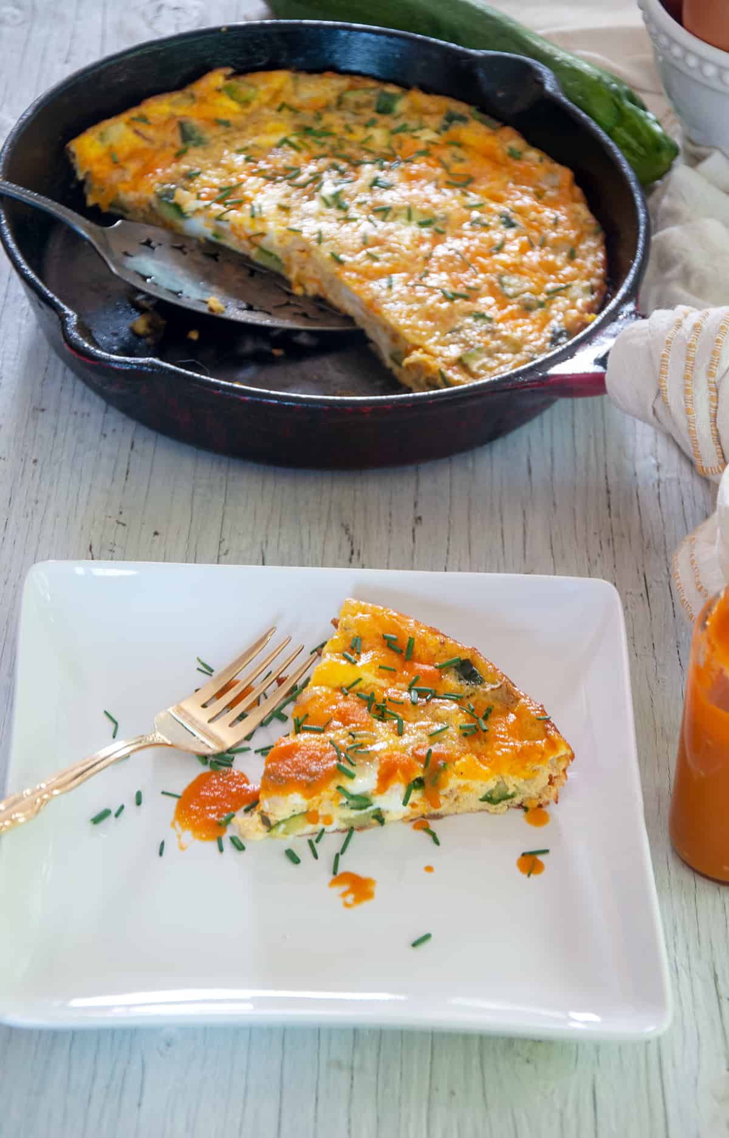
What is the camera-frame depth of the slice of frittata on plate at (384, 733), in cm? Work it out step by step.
Opposite edges: (264, 758), (573, 756)
True size across the line of sight ≈ 10.7 cm
Size in the image = √((573 − 264)² + (758 − 756)²) = 309 px
Focal length ≈ 2240 px
Distance from the camera = focal length × true size / size in the image = 2240 × 10.7 / 309 = 77.6 cm
